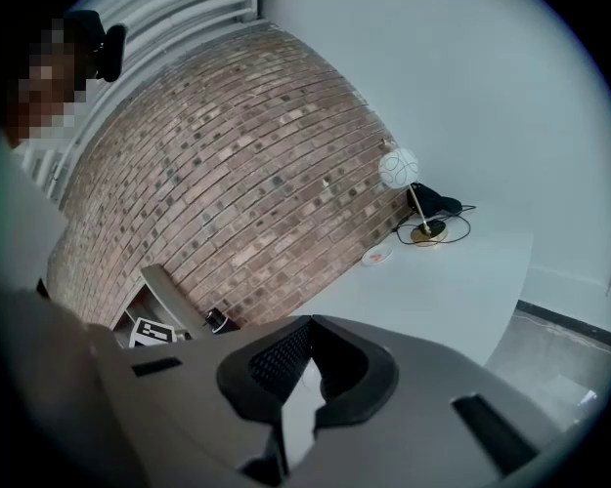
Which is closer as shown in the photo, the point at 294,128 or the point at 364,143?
the point at 294,128

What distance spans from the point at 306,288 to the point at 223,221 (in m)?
0.470

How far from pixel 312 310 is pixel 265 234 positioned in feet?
1.234

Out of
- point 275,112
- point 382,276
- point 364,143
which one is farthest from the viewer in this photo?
point 364,143

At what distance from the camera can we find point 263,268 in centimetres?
62.8

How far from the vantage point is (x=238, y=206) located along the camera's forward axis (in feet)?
1.907

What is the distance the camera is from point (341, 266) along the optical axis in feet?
2.254

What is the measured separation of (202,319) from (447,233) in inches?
43.41

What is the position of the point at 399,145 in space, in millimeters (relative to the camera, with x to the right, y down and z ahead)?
(534, -566, 667)

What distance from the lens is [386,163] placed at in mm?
374

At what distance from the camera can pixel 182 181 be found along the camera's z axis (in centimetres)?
52.3

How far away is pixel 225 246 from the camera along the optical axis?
591 mm

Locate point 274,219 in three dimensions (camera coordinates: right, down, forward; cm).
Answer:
(-13.2, -10.5, 61.2)

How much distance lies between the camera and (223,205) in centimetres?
57.0

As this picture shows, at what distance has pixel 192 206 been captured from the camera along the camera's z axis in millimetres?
545

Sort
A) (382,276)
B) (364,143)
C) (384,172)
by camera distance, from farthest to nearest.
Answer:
(364,143), (382,276), (384,172)

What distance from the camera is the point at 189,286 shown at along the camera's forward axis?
1.899 ft

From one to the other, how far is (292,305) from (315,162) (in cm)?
66.9

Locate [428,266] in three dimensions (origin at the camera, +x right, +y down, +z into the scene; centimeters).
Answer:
(38.7, 7.4, 38.1)

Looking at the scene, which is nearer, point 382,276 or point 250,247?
point 382,276

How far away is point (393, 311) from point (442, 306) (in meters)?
0.128

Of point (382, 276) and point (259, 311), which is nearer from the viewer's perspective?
point (382, 276)

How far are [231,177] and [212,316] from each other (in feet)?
1.907
